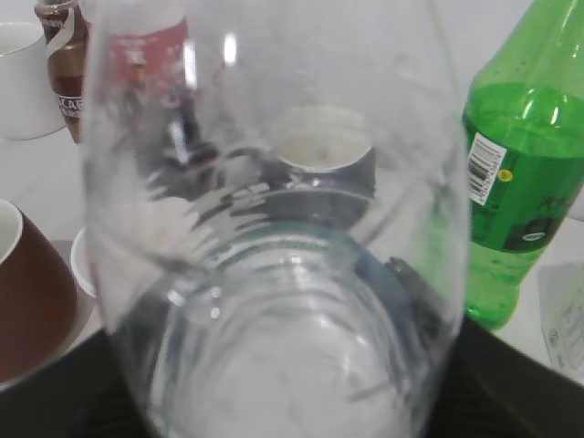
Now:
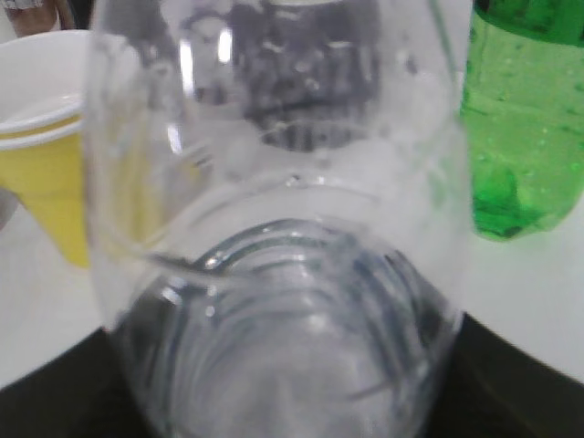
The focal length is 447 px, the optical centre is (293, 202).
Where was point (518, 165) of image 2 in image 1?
[469, 300]
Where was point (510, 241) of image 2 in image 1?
hidden
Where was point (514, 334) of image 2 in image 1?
hidden
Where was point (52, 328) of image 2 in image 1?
hidden
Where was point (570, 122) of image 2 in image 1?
[502, 281]
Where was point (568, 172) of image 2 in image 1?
[502, 305]
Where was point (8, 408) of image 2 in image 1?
on the gripper
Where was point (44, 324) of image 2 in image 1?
hidden
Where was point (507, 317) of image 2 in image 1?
hidden
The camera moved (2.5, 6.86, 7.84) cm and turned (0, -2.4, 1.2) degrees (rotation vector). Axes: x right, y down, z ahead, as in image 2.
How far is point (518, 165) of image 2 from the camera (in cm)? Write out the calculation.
In image 1: (469, 300)
Lens distortion: small
Corrected for the turn = (469, 300) rotated by (0, 2.4, -1.2) degrees = (493, 298)
Shift in y = 298 − 165 = 133 px
Pixels from centre = 298 − 202 = 96 px
Depth = (focal length × move down − pixels from centre × move ahead) ÷ shift = (447 × 6.86 − 96 × 7.84) ÷ 133 = (3066.42 − 752.64) ÷ 133 = 2313.78 ÷ 133 = 17.4 cm
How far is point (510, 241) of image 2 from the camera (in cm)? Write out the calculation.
In image 1: hidden, so can't triangulate
Depth by eye ≈ 19.1 cm
